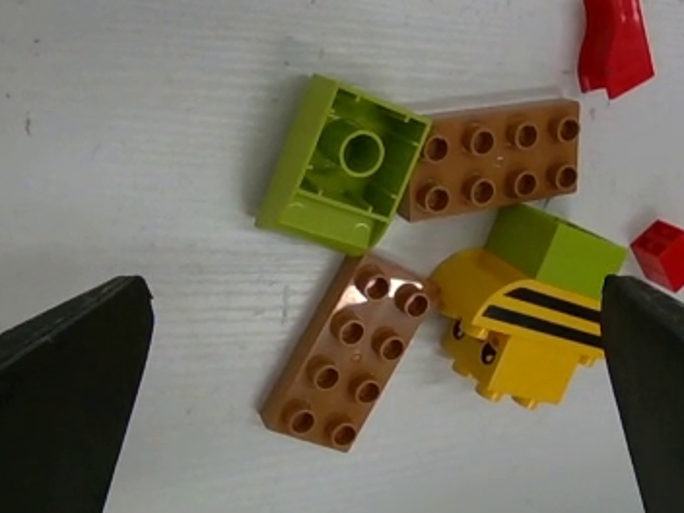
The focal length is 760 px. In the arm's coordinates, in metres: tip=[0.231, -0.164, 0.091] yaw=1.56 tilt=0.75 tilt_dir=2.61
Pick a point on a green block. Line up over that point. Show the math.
Green block: pixel (352, 146)
Where the gripper would land: (276, 214)
Error right in the image ≈ 0.024 m
Error up in the image ≈ 0.016 m
Image right, in the arm's axes = (cos(yaw), sin(yaw)) = (cos(1.56), sin(1.56)) = (0.011, 1.000)
Image up, in the arm's axes = (-sin(yaw), cos(yaw)) = (-1.000, 0.011)
Move = error right * image right + error up * image up = 0.024 * (0.011, 1.000) + 0.016 * (-1.000, 0.011) = (-0.016, 0.024) m
New position = tip + move = (0.231, -0.164) + (-0.016, 0.024) = (0.215, -0.140) m
Length of the move = sqrt((-0.016)^2 + 0.024^2) = 0.029 m
Already lined up (within 0.02 m)? 0.029 >= 0.02, so no
